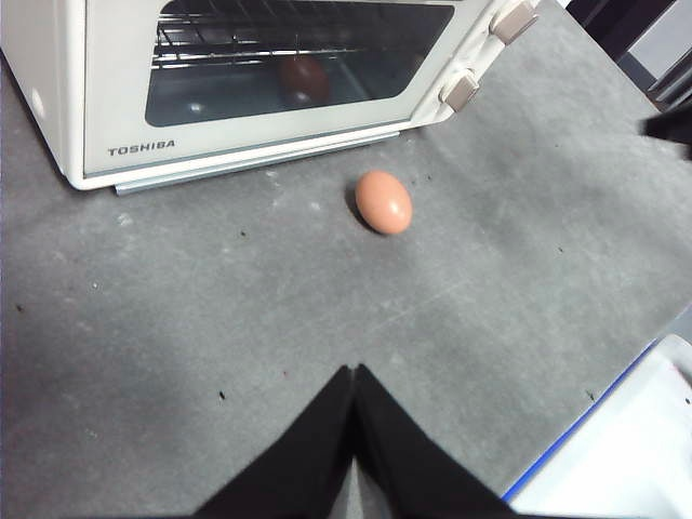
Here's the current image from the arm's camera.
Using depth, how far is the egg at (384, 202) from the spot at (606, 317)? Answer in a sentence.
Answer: They're about 271 millimeters apart.
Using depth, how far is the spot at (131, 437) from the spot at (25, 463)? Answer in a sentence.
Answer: They're about 49 millimeters apart.
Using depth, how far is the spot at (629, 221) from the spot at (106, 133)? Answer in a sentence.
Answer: They're about 601 millimeters apart.
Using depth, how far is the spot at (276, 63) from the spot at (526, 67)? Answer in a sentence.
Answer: They're about 540 millimeters apart.
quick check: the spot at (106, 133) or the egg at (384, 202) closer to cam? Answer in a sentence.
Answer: The spot at (106, 133) is nearer the lens.
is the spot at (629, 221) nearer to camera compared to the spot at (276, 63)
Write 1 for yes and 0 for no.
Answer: 0
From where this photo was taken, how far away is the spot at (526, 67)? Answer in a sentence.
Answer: That's 725 millimeters.
